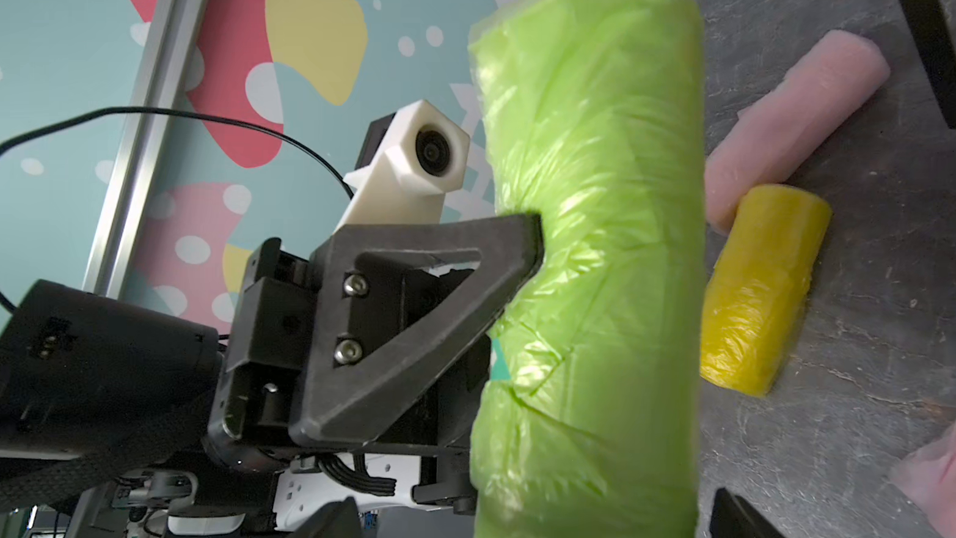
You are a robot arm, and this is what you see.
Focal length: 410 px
Measured horizontally, which is nearer the right border of the photo: the pink roll located at (784, 126) or the lime green plastic roll located at (588, 65)?
=> the pink roll
Which side of the pink roll located at (784, 126) is the inner side, facing the lime green plastic roll located at (588, 65), in the image, right or left?
=> left
With a dark bar growing down from the image's top, would the yellow roll located at (759, 284) stay uncovered longer than the pink roll located at (784, 126)?
=> yes
If only the gripper can be moved, which way, left or right, should it go in the camera image to line up with the yellow roll located at (759, 284)?
=> right
If the picture loses rows of pixels from its top, does the pink roll located at (784, 126) outlast the yellow roll located at (759, 284)?
=> no
